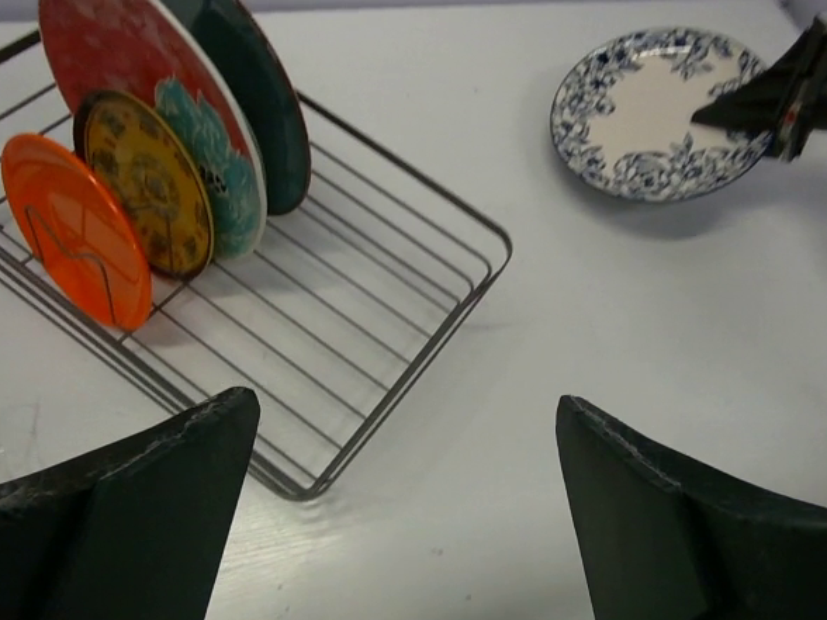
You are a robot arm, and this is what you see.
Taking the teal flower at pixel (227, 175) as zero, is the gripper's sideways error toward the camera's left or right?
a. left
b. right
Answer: b. right
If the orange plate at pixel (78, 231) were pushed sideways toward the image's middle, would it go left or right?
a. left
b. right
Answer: b. right
